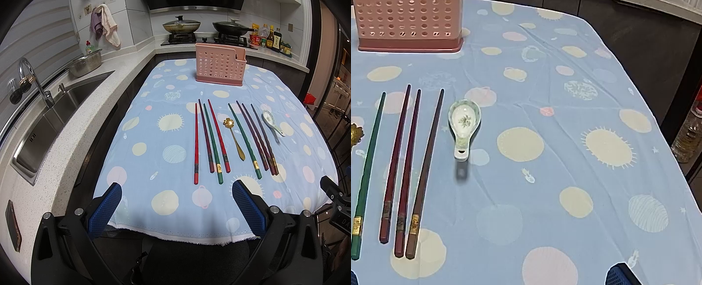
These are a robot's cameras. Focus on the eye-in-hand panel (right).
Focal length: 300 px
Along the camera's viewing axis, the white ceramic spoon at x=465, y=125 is 13.5 in out.
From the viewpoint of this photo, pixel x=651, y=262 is 9.7 in away.
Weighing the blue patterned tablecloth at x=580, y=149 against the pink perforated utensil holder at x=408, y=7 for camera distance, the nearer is the blue patterned tablecloth.
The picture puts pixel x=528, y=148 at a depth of 13.0 in.
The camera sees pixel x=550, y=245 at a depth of 9.7 in.
